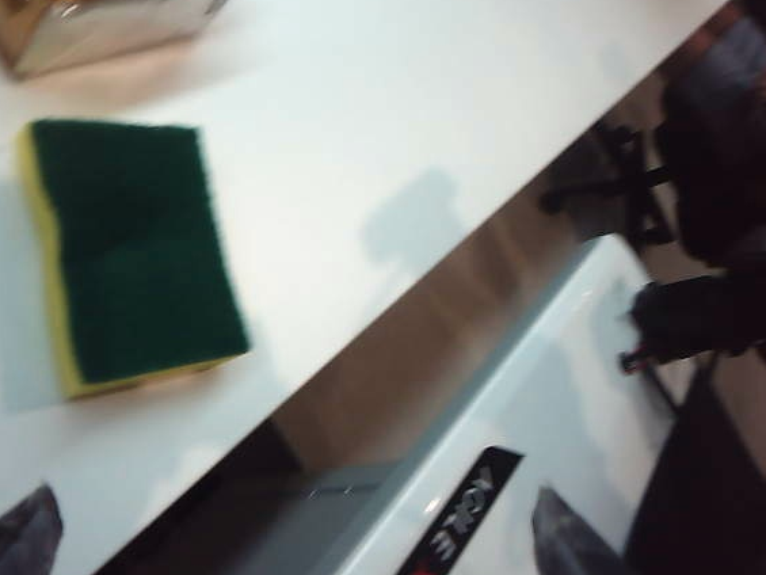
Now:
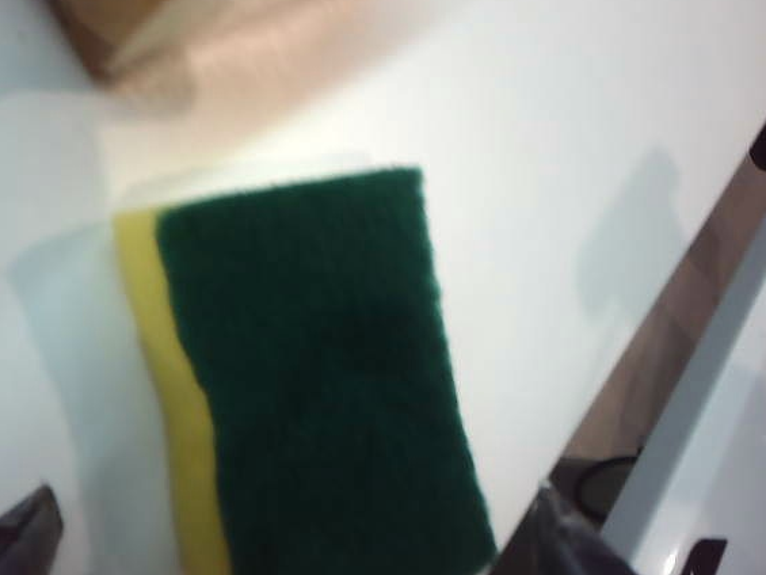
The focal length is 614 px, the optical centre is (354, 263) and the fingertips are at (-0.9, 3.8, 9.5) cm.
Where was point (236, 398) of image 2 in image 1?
[73, 217]
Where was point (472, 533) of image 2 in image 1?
[230, 333]
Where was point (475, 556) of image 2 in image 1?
[231, 346]
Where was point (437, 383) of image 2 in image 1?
[209, 245]
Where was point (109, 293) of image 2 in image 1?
[11, 180]
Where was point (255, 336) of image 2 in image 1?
[86, 190]
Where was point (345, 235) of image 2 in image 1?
[144, 153]
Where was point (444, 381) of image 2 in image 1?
[214, 245]
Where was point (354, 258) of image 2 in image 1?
[151, 166]
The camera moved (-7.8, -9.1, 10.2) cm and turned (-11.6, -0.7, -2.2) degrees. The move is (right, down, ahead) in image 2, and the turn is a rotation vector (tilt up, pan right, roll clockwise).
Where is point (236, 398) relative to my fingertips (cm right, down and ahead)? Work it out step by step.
In image 1: (73, 217)
Lens distortion: small
With the camera's turn undone = (73, 217) rotated by (11.6, 0.7, 2.2) degrees = (76, 78)
Disparity in y = 78 - 398 = -320 px
Pixels from centre = 78 - 263 = -185 px
Depth = (focal length × move down - pixels from centre × move ahead) / disparity = (614 × (-9.1) - (-185) × 10.2) / (-320) = (-5587.4 - (-1887)) / (-320) = -3700.4 / (-320) = 11.6 cm
Right of the camera = (x - centre x) × depth / focal length = (236 - 354) × 11.6 / 614 = -2.2 cm
Down from the camera = (y - centre y) × depth / focal length = (398 - 263) × 11.6 / 614 = 2.6 cm
From the fingertips = (right, down, depth) - fingertips = (-2.2, 2.6, 11.6) - (-0.9, 3.8, 9.5) = (-1.3, -1.2, 2.1) cm
Between the fingers? no
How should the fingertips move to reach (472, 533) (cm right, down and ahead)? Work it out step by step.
In image 1: (230, 333)
Lens distortion: small
With the camera's turn undone = (230, 333) rotated by (11.6, 0.7, 2.2) degrees = (238, 204)
Disparity in y = 204 - 533 = -329 px
Pixels from centre = 204 - 263 = -59 px
Depth = (focal length × move down - pixels from centre × move ahead) / disparity = (614 × (-9.1) - (-59) × 10.2) / (-329) = (-5587.4 - (-601.8)) / (-329) = -4985.6 / (-329) = 15.2 cm
Right of the camera = (x - centre x) × depth / focal length = (472 - 354) × 15.2 / 614 = 2.9 cm
Down from the camera = (y - centre y) × depth / focal length = (533 - 263) × 15.2 / 614 = 6.7 cm
From the fingertips = (right, down, depth) - fingertips = (2.9, 6.7, 15.2) - (-0.9, 3.8, 9.5) = (3.8, 2.9, 5.7) cm
Between the fingers? no
